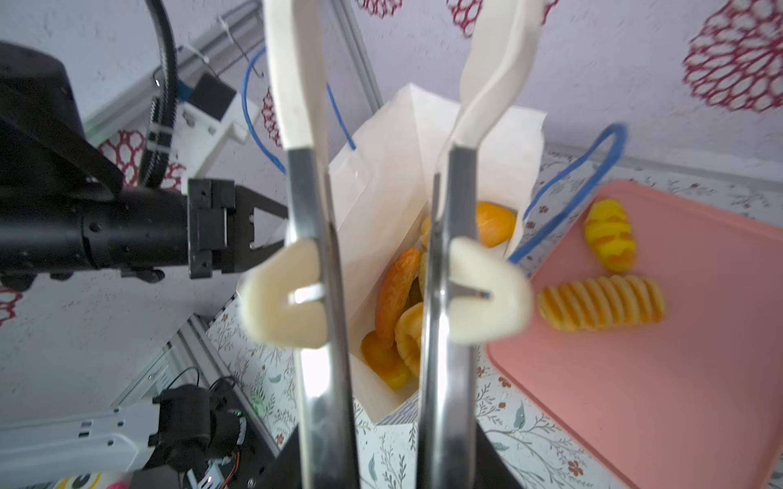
Q1. Give the horizontal direction the pink tray at (635, 402) has to move in to be centred in the image.
A1. left

Q2. moving the gripper 20 centimeters forward: do the fingertips end up past the pink tray at (635, 402)? Write 1 for yes and 0 for no.
A2. 1

Q3. With respect to the picture, does the pink tray at (635, 402) head down or up to reach the long ridged roll at (602, 302)?
A3. up

Q4. Keeping the camera still, which direction would the long ridged roll at (602, 302) have to move to be centred left-to-right in the image? Answer left or right.
A4. left

